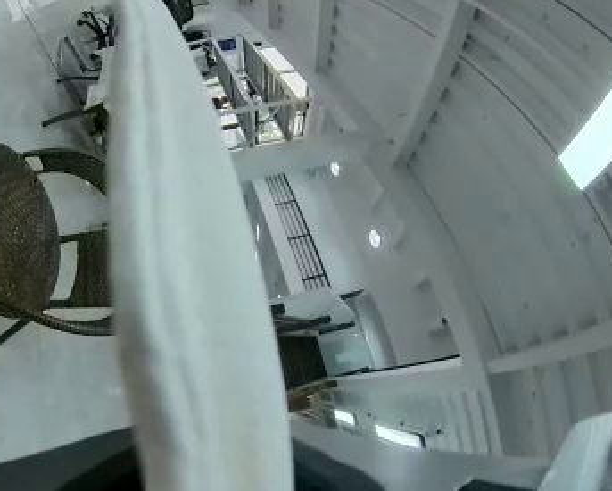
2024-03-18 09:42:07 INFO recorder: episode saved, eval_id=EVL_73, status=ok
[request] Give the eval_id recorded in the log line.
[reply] EVL_73
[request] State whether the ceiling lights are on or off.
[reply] on
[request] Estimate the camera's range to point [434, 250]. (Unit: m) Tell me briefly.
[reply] From the lens, point [434, 250] is about 2.24 meters away.
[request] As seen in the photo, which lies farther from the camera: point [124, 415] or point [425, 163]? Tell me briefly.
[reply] Comparing point [124, 415] with point [425, 163], the object at greater depth is point [425, 163].
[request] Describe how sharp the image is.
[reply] The image is rather soft and blurry, especially on the pale object close to the camera.
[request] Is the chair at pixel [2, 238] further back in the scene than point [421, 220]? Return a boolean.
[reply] false
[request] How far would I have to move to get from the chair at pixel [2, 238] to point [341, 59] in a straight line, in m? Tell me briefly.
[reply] The vector from the chair at pixel [2, 238] to point [341, 59] has a length of 3.68 meters.
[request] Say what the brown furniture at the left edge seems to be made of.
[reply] woven wicker or rattan
